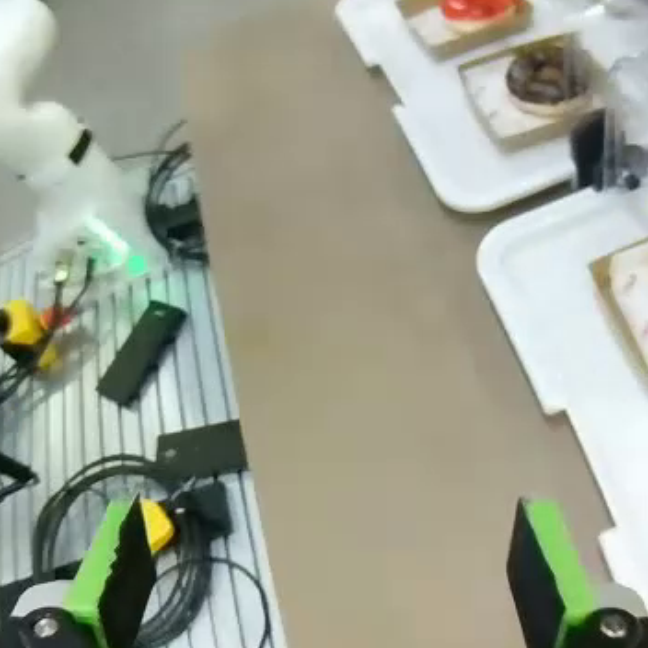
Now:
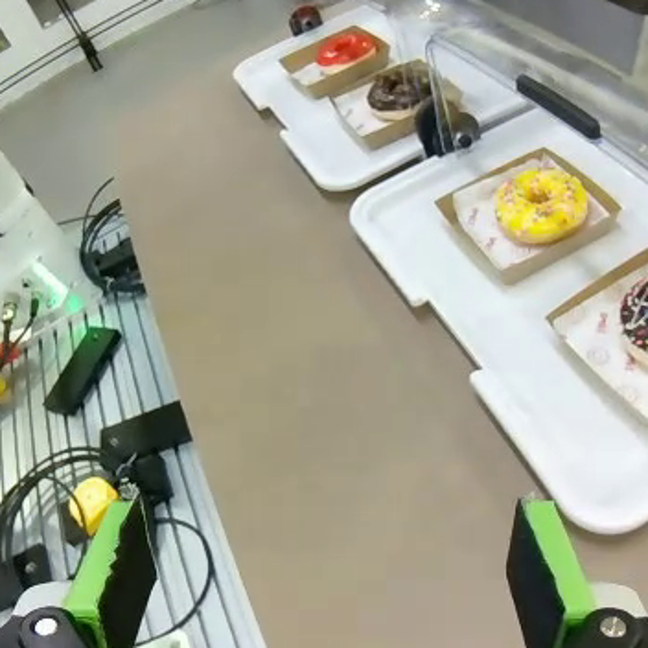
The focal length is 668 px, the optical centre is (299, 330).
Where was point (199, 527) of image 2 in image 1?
[258, 577]
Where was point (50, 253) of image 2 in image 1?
[109, 206]
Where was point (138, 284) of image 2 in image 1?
[207, 255]
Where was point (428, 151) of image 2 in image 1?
[581, 180]
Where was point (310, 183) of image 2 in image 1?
[427, 188]
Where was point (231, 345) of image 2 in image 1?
[316, 406]
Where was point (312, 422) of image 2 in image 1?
[405, 538]
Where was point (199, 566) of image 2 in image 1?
[255, 622]
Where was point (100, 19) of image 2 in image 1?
out of view
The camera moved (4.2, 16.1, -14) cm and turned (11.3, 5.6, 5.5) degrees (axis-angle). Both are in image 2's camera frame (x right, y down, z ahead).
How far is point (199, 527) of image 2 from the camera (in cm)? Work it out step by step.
In image 1: (258, 577)
Lens distortion: too large to triangulate
Depth ≈ 72.5 cm
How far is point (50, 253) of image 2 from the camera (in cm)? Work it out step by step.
In image 1: (109, 206)
Lens distortion: too large to triangulate
Depth ≈ 103.1 cm
